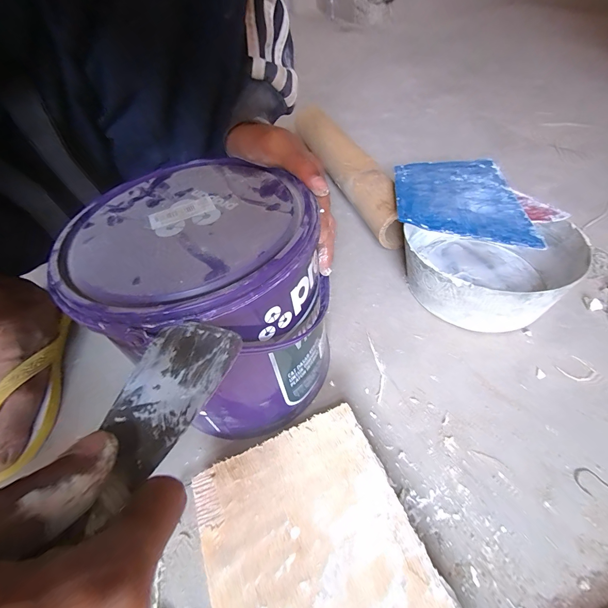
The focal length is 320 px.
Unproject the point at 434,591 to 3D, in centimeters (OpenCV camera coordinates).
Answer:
(8.5, 18.4, 21.3)

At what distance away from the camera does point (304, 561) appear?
0.232 metres

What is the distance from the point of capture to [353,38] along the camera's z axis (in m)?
1.548

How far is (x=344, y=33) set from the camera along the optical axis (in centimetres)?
158.5

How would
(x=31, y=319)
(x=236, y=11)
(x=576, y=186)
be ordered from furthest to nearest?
(x=576, y=186)
(x=31, y=319)
(x=236, y=11)

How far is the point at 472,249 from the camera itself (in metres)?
0.430

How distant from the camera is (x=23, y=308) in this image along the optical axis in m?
0.361

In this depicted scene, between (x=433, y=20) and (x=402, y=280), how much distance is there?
1.673m

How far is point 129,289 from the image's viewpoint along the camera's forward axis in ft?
0.611

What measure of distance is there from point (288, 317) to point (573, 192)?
57.7 centimetres

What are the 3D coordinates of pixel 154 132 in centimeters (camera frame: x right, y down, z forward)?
(-13.8, -16.1, 29.8)

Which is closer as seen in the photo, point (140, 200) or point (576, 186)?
point (140, 200)

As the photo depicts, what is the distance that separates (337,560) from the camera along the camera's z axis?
22.9 centimetres

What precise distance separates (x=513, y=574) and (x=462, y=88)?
1007mm

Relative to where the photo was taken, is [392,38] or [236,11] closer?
[236,11]

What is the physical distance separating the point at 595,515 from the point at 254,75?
445mm

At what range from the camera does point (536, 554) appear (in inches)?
9.33

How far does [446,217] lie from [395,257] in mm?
103

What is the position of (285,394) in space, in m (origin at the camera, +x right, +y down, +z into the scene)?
(-0.015, 0.077, 0.285)

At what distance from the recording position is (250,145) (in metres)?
0.250

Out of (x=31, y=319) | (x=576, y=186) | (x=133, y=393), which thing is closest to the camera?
(x=133, y=393)

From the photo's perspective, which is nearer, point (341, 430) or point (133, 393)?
point (133, 393)

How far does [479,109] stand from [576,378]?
2.399 ft
